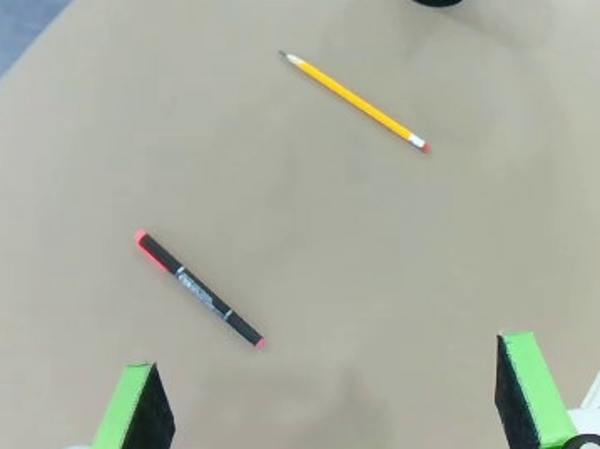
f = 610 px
- How far are pixel (x=184, y=121) and pixel (x=411, y=296) from each other in cm?
= 24.7
- What distance separates pixel (x=403, y=369) from pixel (x=64, y=191) in cm?
= 32.6
- How far is pixel (x=411, y=296) from me, looking through this camera in cm?
= 48.2
